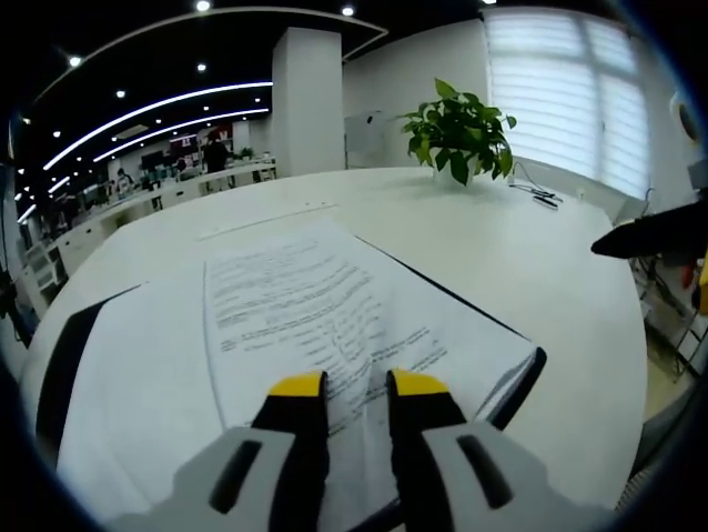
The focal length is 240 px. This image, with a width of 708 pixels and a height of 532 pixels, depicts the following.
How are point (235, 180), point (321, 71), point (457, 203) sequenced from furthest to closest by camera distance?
point (235, 180) > point (321, 71) > point (457, 203)

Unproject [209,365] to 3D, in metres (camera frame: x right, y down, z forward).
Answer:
(-0.094, 0.064, 0.119)

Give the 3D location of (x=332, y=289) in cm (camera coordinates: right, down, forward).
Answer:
(-1.8, 1.9, 19.1)

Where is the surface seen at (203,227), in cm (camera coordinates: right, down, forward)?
(-31.3, -8.1, 40.9)

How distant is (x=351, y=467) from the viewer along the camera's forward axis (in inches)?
2.87

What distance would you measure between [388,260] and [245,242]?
21.2 cm

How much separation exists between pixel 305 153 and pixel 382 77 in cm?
170.4

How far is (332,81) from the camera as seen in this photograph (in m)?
2.197

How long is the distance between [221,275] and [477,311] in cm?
24.5

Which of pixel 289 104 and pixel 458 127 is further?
pixel 289 104

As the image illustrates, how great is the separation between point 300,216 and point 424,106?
1.683 ft

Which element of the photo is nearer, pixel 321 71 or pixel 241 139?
pixel 321 71

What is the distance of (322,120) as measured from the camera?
2.406 metres

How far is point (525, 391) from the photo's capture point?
0.100 metres

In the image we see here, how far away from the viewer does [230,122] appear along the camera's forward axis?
199.09 inches

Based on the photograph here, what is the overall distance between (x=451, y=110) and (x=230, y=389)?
810 mm

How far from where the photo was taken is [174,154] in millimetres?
3221

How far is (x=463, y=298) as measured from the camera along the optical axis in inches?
7.48

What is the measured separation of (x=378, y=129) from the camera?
9.059 feet

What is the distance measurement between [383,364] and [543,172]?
2312 millimetres

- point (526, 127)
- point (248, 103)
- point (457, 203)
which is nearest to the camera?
point (457, 203)

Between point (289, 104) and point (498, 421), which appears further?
point (289, 104)

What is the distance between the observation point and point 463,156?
1.815ft
